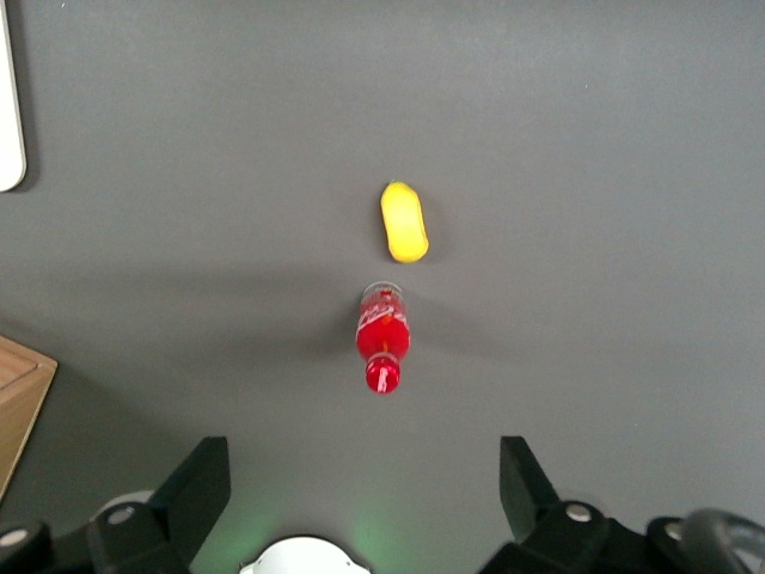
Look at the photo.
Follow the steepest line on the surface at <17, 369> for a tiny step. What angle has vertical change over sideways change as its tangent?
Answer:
Approx. 90 deg.
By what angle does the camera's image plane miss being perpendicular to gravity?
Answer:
Approx. 17 deg.
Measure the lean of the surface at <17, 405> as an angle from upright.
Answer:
Approx. 0 deg.
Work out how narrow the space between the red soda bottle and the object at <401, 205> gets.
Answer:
Approx. 3 cm.
